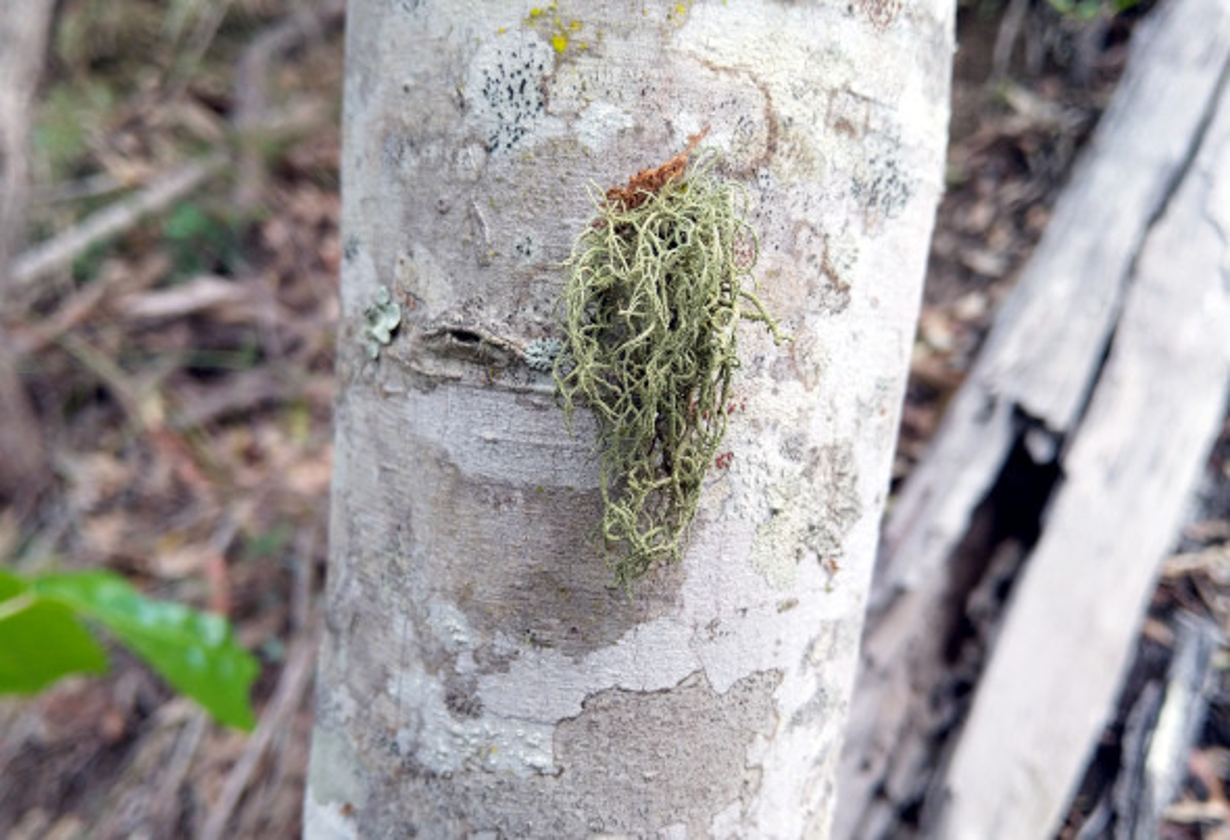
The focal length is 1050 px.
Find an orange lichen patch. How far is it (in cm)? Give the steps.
Location: (655, 176)
Edge pixels: (611, 203), (707, 134)
Size in pixels = √((707 - 611)² + (203 - 134)²) = 118 px
Real size ≈ 2.4 cm
Distance = focal length × real size / size in pixels = 1050 × 2.4 / 118 = 21.4 cm
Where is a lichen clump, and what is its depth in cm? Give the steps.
Location: (659, 347)
Edge pixels: (626, 584), (693, 142)
Size in pixels = √((693 - 626)² + (584 - 142)²) = 447 px
Real size ≈ 9.0 cm
Distance = focal length × real size / size in pixels = 1050 × 9.0 / 447 = 21.1 cm
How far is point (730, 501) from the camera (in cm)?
22.8
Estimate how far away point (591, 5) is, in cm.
21.3
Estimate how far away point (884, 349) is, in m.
0.246
